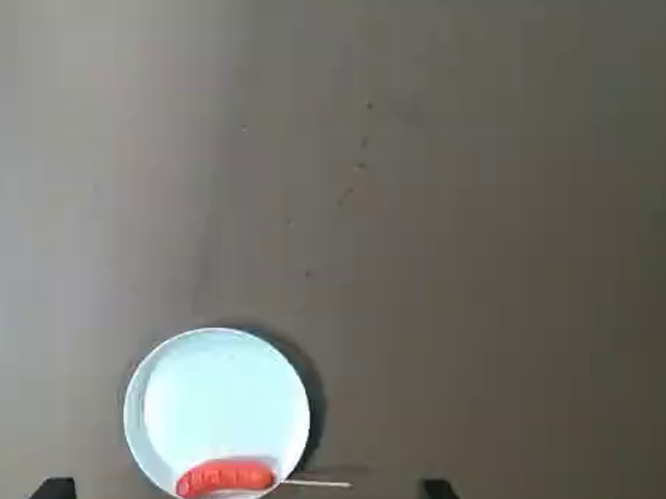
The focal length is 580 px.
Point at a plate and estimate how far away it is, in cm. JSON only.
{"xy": [218, 396], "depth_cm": 58.2}
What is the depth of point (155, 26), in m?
0.546
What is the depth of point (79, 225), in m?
0.567
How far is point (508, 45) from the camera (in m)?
0.547
